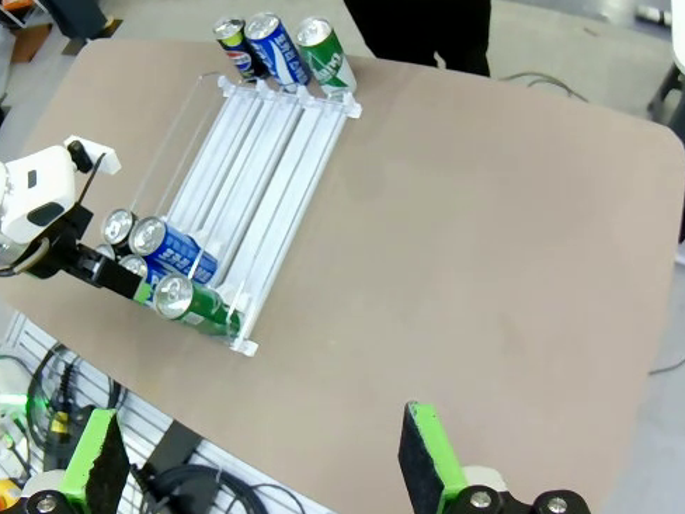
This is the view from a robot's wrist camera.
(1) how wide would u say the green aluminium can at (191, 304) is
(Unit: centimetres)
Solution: 4.6
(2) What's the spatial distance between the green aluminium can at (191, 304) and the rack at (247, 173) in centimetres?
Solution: 26.4
